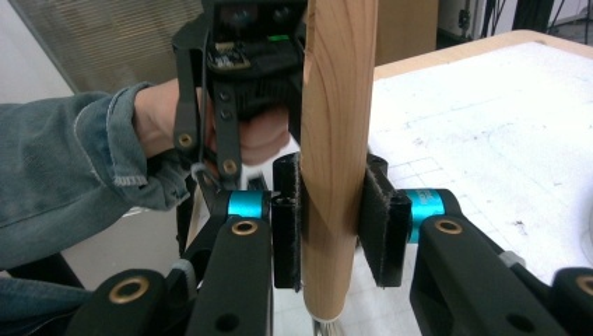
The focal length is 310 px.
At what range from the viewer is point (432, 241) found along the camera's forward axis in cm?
6.6

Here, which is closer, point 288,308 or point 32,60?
point 288,308

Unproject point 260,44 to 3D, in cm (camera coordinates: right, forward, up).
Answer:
(-1.9, 15.8, 6.4)

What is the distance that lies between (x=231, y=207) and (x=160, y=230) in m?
1.35

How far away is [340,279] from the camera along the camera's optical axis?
11.6 centimetres

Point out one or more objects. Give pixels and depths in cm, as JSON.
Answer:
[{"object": "round wooden utensil handle", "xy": [336, 140], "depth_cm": 8.5}]

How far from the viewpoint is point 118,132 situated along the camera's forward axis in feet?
0.89

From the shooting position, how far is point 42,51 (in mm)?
2192

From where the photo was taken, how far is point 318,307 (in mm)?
126

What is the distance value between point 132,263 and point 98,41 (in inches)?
75.18

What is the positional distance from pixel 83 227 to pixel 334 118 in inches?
13.55

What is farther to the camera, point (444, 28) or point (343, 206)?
point (444, 28)

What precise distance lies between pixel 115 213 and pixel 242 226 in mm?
321

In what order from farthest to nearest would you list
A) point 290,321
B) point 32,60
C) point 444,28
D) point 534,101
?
point 32,60 > point 444,28 > point 534,101 > point 290,321

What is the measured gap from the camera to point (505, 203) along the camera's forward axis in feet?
0.78

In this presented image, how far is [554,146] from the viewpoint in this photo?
0.28m

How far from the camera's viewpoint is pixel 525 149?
282 mm

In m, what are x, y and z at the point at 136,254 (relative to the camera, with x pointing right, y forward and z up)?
(-0.636, 1.200, -0.345)
